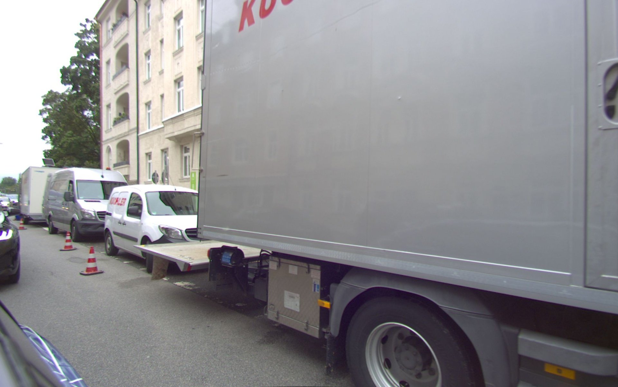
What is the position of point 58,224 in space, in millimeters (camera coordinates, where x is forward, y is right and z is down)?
(11813, -9044, 1144)

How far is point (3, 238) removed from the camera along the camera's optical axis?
17.2 feet

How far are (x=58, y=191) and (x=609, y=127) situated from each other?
15.7 meters

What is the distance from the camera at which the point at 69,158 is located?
3880 cm

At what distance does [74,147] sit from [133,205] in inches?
1618

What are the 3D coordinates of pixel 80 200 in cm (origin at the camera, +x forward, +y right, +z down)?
(1062, -739, 25)

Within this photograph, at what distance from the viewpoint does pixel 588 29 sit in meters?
1.40

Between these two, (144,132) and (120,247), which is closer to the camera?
(120,247)

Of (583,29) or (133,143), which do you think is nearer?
(583,29)

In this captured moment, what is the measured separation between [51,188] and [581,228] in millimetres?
17087

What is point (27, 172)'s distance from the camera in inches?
634

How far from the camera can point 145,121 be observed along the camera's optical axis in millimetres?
23635

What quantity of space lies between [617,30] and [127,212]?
7189mm

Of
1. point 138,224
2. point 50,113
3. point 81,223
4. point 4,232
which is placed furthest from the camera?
point 50,113

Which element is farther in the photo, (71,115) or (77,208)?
(71,115)

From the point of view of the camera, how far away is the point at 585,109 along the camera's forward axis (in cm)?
141

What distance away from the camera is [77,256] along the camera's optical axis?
816 cm

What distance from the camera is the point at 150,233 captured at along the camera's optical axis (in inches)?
241

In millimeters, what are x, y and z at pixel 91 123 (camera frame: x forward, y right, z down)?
(45037, -29796, -9456)

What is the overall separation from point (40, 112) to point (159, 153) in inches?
1160

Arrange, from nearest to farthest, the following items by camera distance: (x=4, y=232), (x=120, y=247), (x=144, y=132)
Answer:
1. (x=4, y=232)
2. (x=120, y=247)
3. (x=144, y=132)

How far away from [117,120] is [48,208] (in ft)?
53.4

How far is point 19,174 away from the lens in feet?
62.1
